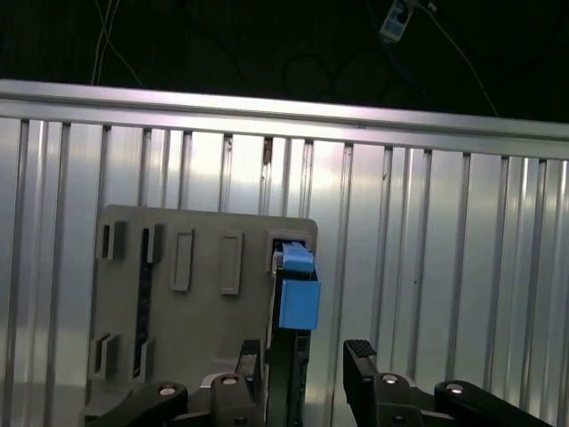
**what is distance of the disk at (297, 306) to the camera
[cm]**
19.0 cm

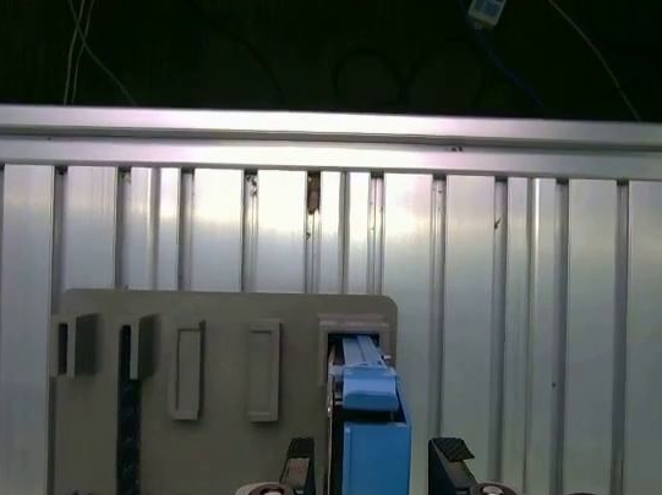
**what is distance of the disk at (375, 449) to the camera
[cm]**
14.4 cm

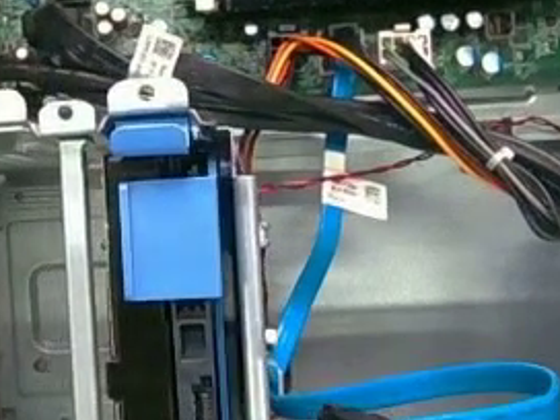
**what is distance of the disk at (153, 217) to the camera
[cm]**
17.5 cm

